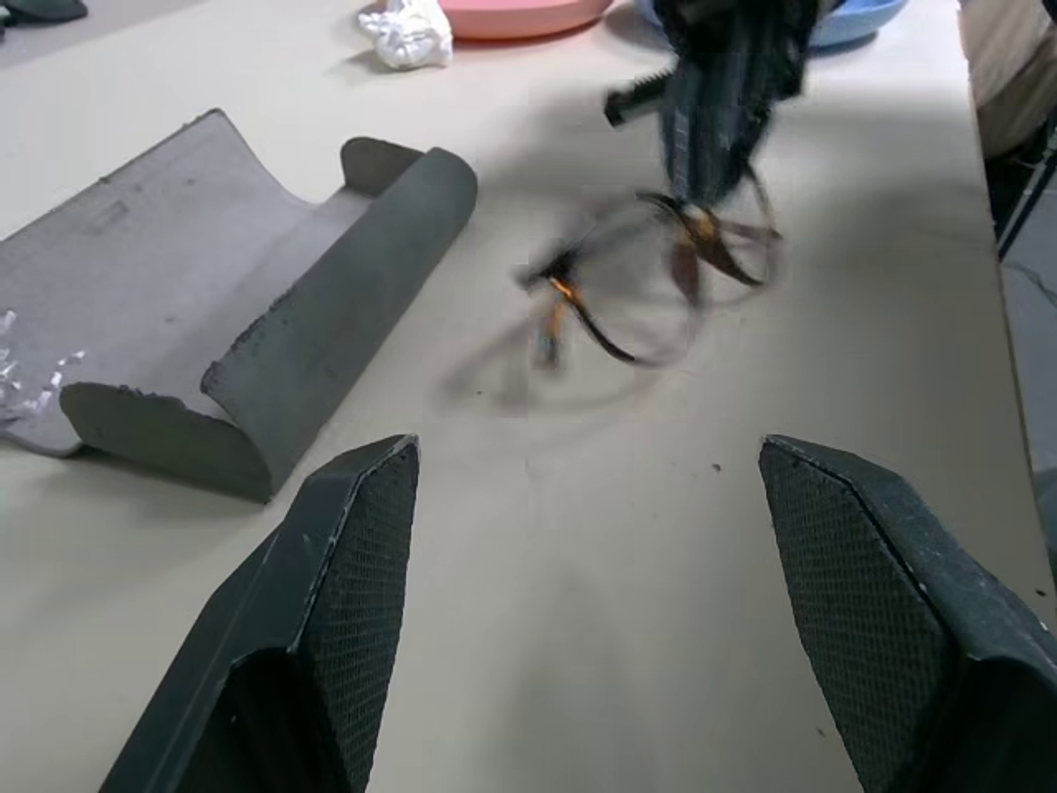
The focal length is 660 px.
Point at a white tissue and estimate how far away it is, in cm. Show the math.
Pixel: (408, 33)
Endpoints: (367, 34), (451, 34)
Span in pixels = 451 - 367 = 84 px
Actual span: about 5.4 cm
Distance = focal length * actual span / span in pixels = 660 * 5.4 / 84 = 42.4 cm
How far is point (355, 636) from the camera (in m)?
0.072
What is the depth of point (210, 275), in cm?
24.2
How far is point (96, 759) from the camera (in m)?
0.124
